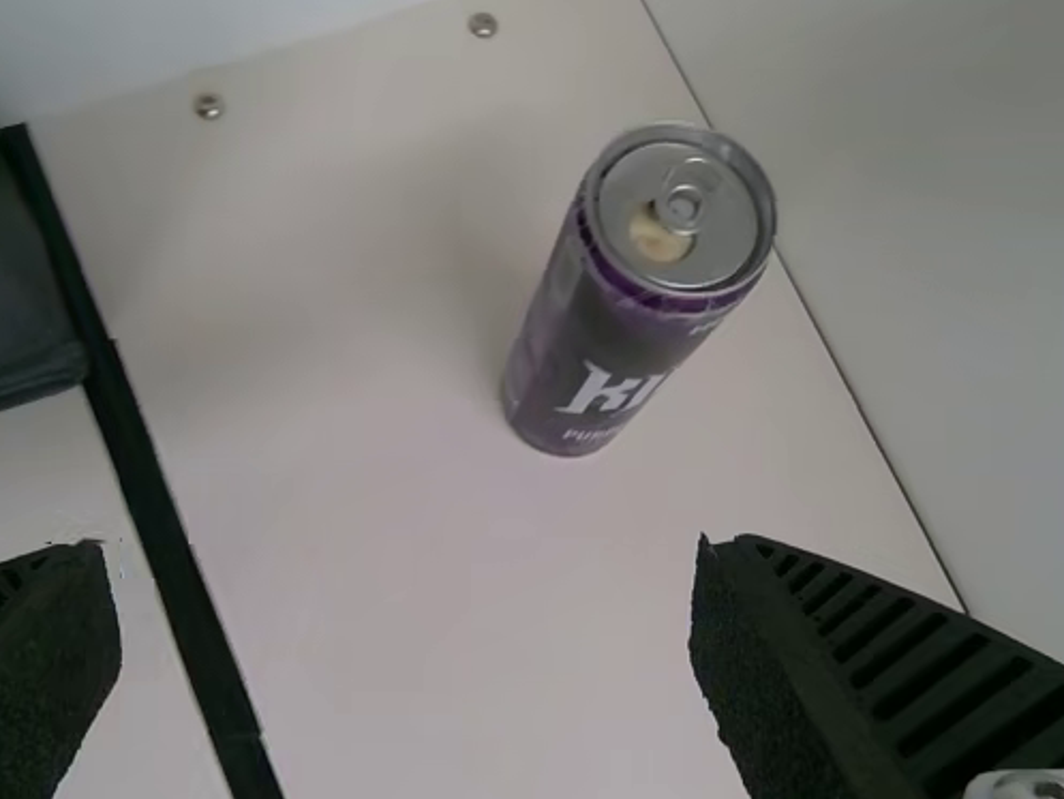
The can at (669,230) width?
5.2 centimeters
